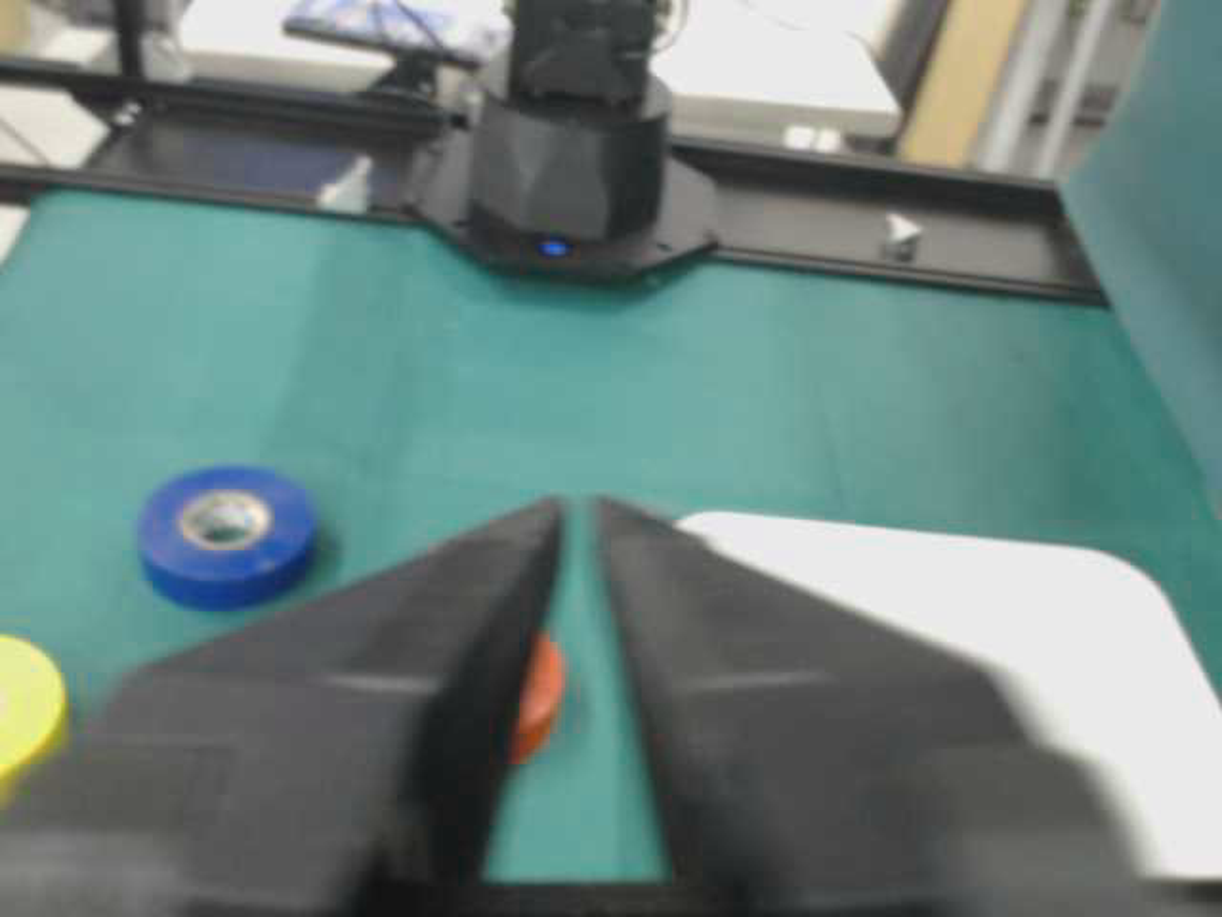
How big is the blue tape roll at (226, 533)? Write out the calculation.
True size ≈ 7.0 cm
Opposite edges: (138, 537), (314, 537)
Apparent size = 314 − 138 = 176 px
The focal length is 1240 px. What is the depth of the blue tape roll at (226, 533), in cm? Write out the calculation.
Distance = focal length × true size ÷ apparent size = 1240 × 7.0 ÷ 176 = 49.3 cm
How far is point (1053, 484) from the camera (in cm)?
65.4
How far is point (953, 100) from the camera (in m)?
2.559
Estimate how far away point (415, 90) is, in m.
0.963
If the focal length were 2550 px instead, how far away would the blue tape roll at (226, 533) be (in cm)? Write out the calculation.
Distance = focal length × true size ÷ apparent size = 2550 × 7.0 ÷ 176 = 101.4 cm
